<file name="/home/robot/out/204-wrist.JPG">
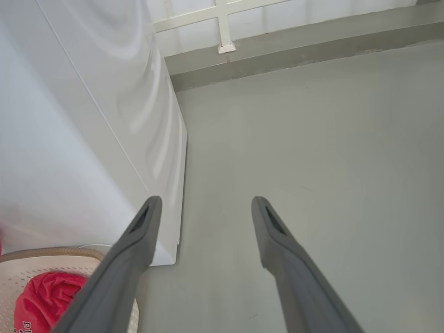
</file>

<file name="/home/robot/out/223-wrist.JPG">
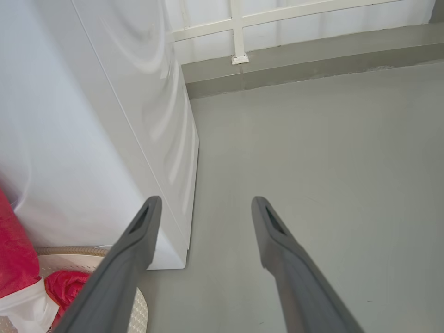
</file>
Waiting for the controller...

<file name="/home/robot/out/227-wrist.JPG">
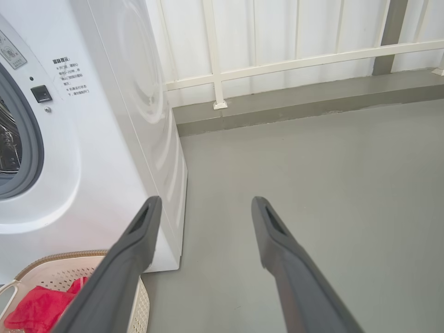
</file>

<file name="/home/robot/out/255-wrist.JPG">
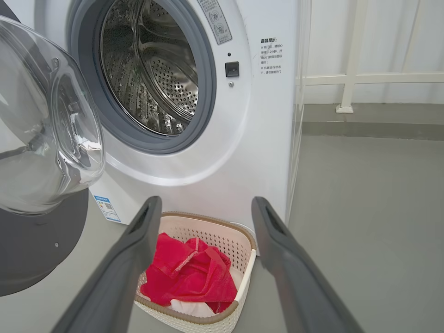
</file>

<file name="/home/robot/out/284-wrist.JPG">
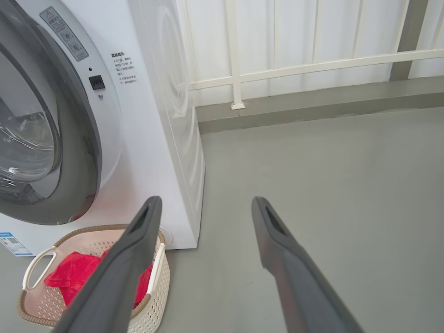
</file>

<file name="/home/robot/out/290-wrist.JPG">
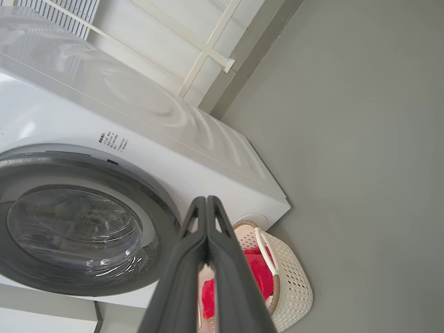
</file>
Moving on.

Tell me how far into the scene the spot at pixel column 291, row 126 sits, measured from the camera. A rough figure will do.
71 cm
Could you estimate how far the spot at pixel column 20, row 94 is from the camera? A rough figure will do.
30 cm
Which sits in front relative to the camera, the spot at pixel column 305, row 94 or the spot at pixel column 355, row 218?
the spot at pixel column 355, row 218
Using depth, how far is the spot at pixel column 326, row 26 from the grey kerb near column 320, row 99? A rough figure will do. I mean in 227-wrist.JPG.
31 cm
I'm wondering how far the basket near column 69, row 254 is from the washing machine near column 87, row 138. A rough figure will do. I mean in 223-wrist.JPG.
25 cm
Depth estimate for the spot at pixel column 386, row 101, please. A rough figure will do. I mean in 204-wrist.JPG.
63 cm
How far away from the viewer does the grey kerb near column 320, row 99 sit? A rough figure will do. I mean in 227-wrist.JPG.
105 cm
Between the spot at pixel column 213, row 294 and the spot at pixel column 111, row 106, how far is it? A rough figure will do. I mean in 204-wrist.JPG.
32 cm
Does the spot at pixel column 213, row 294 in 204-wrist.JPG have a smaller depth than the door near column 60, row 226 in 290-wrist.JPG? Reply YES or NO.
YES
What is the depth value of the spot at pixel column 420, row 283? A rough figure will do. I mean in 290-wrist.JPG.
34 cm
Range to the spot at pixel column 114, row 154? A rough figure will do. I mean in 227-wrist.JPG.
32 cm
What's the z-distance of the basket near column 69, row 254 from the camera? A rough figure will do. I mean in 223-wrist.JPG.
34 cm
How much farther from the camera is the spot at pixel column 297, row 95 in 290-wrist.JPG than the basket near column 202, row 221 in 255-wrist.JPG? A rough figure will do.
20 cm
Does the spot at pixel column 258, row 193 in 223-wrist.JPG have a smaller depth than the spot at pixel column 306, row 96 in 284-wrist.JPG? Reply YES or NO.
YES
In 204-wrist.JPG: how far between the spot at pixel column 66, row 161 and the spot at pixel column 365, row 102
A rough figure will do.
71 cm
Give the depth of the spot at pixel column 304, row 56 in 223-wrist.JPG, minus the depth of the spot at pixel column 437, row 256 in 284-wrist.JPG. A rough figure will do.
38 cm
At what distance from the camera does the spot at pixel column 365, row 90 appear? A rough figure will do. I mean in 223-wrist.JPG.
76 cm
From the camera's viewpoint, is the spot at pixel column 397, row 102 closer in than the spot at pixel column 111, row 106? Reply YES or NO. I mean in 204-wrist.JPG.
NO
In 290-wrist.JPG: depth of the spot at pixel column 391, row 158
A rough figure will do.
44 cm
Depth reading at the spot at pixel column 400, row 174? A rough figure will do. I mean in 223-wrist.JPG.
51 cm
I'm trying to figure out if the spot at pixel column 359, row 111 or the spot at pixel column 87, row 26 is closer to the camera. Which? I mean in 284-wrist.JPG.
the spot at pixel column 87, row 26
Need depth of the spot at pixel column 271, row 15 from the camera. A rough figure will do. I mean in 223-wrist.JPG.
83 cm
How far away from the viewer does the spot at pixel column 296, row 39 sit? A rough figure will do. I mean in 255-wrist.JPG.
30 cm
